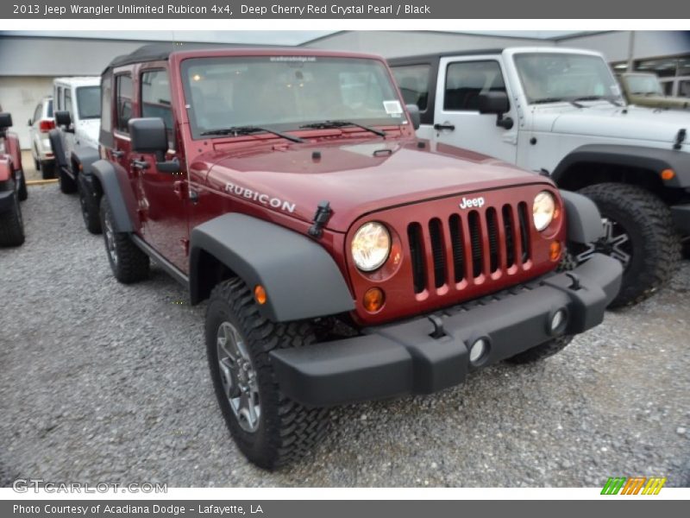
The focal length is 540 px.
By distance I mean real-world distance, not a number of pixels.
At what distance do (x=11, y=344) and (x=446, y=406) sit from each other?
123 inches

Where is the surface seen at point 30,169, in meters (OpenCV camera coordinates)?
(-8.07, -2.29, 13.86)

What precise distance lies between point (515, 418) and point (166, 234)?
97.7 inches

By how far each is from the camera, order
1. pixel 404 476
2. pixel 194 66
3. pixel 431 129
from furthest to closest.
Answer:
pixel 431 129
pixel 194 66
pixel 404 476

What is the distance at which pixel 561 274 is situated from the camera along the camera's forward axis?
264 centimetres

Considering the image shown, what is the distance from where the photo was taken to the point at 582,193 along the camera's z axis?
4203 mm

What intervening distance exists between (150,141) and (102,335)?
5.75 feet

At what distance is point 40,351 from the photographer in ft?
12.4

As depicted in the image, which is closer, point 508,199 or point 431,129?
point 508,199

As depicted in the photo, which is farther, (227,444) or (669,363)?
(669,363)

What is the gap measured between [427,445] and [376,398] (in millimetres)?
811

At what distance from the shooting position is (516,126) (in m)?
4.89

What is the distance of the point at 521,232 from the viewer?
8.33 ft

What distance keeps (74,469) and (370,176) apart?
77.7 inches

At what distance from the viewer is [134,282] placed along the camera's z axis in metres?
4.98

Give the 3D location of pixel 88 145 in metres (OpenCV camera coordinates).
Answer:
(-3.38, -1.49, 7.12)

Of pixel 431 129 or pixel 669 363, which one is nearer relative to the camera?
pixel 669 363

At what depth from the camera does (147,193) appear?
12.6 feet

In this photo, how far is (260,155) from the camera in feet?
9.62

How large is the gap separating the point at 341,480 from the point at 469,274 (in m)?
1.10

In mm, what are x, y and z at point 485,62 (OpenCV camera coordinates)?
(1333, -1867, 5137)

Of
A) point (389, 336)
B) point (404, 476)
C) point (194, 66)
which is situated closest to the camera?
point (389, 336)

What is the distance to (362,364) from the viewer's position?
6.47ft
